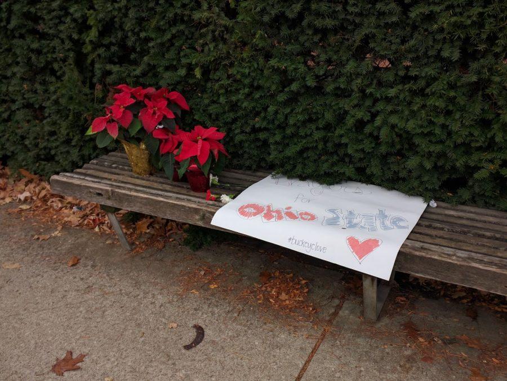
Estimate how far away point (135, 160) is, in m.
3.326
